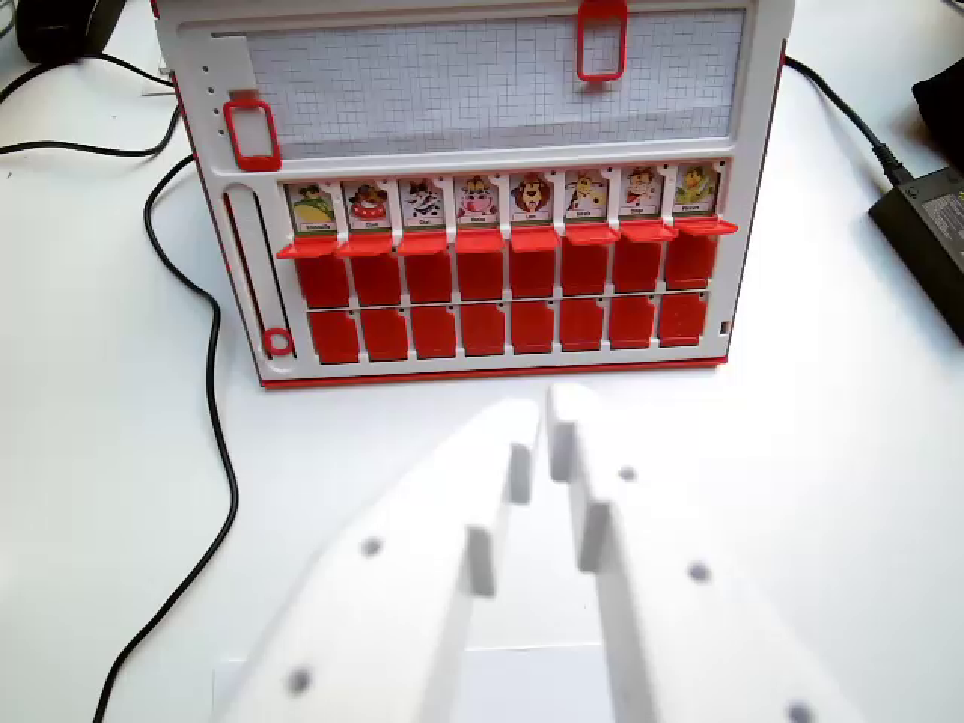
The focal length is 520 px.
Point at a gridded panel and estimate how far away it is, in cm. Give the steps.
Pixel: (497, 77)
Opposite edges: (262, 95), (736, 72)
Span in pixels = √((736 - 262)² + (95 - 72)²) = 475 px
Physical span ≈ 24.2 cm
Distance = focal length · physical span / span in pixels = 520 · 24.2 / 475 = 26.5 cm
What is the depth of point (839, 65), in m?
0.46
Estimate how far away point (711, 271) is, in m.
0.32
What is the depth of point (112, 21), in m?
0.47
